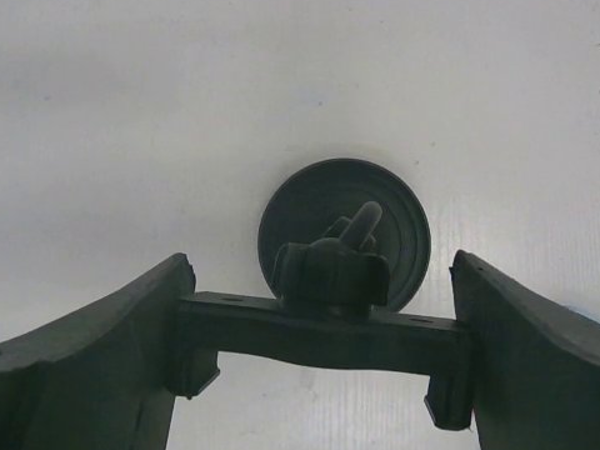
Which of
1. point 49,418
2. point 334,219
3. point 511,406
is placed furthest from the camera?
point 334,219

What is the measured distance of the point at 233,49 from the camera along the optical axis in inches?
13.18

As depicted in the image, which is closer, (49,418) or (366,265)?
(49,418)

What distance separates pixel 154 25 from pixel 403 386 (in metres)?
0.299

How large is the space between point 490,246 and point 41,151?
0.311 m

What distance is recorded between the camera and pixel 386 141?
0.330 m

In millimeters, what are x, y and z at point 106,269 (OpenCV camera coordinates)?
(-128, 29, 334)

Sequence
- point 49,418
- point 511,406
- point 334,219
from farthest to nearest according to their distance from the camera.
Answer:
point 334,219 → point 511,406 → point 49,418

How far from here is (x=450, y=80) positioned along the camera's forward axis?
329 millimetres

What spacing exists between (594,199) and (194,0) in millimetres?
310

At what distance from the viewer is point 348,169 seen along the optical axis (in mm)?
321

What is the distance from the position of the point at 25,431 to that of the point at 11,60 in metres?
0.344

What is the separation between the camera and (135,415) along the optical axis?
106mm

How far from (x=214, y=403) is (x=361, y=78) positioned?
0.240 m

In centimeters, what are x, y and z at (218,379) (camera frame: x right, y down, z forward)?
(-5.4, 10.2, 33.0)

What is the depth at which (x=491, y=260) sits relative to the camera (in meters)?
0.326

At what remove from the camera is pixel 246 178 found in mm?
332

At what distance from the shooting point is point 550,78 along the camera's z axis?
32.7 centimetres

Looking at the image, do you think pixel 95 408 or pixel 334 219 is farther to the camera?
pixel 334 219

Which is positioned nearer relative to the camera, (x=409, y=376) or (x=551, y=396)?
(x=551, y=396)

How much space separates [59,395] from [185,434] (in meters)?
0.279

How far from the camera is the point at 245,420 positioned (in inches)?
12.95

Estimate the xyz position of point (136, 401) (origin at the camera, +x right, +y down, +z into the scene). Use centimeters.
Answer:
(-3.4, 3.7, 10.7)
